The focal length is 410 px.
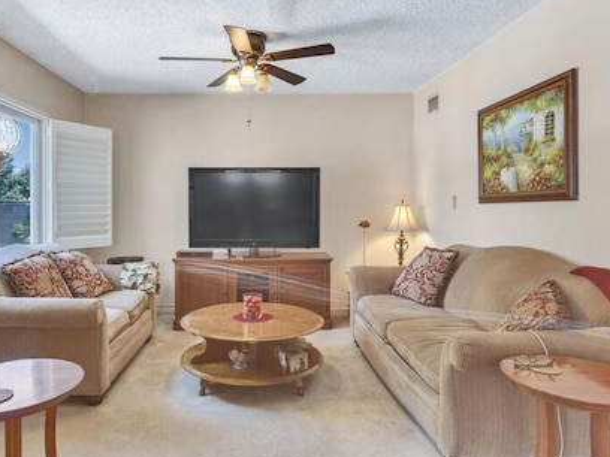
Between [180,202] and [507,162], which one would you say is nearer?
[507,162]

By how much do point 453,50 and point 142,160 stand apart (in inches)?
127

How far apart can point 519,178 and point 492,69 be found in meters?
0.92

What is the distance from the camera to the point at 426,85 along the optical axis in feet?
14.3

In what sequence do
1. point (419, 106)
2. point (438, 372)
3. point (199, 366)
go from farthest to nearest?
point (419, 106) > point (199, 366) > point (438, 372)

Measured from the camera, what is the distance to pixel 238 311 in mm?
3000

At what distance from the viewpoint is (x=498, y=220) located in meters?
3.24

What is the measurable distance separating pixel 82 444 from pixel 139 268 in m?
1.70

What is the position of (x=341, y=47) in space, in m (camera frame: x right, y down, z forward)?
(0.27, -1.44, 3.22)

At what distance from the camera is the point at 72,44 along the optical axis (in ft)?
9.47

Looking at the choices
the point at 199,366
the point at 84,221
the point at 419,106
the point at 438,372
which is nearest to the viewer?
the point at 438,372

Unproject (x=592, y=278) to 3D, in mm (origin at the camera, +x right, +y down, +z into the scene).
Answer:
(1422, 244, 2272)

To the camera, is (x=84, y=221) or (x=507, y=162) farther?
(x=84, y=221)

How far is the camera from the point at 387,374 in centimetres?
271

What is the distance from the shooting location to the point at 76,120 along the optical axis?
13.4ft

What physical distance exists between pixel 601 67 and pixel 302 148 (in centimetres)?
275

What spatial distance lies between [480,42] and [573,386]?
2.68 metres

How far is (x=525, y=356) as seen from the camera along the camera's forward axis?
1814 mm

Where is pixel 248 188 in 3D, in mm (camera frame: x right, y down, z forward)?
(-614, -424, 4246)

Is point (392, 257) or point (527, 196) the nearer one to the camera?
point (527, 196)

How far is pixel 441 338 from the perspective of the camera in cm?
245

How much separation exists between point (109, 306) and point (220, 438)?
136cm

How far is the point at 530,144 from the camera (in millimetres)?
2823
